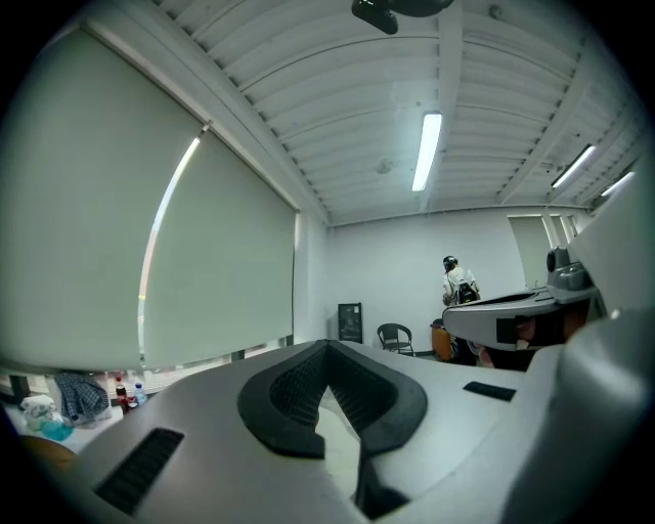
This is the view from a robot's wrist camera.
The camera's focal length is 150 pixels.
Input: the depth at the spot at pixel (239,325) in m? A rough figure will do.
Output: 1.2 m
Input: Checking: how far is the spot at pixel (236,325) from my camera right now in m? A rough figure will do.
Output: 1.2 m
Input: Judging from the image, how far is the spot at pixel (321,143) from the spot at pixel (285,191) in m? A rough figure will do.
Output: 0.8 m
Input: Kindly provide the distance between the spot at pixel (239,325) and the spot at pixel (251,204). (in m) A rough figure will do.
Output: 1.2 m
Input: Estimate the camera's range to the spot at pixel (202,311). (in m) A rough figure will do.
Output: 0.9 m
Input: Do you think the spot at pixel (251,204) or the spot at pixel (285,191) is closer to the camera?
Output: the spot at pixel (251,204)
